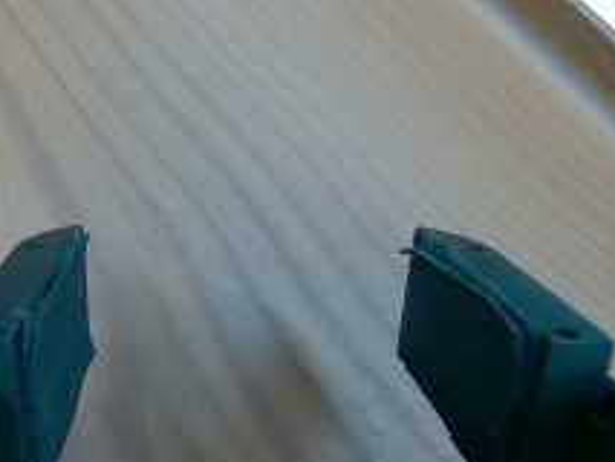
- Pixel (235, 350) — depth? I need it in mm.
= 126
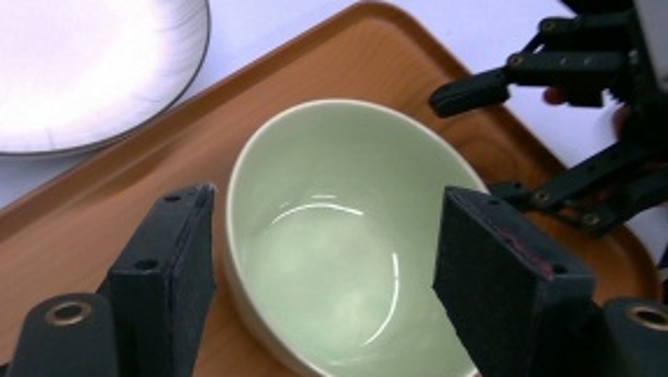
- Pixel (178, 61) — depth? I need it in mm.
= 256
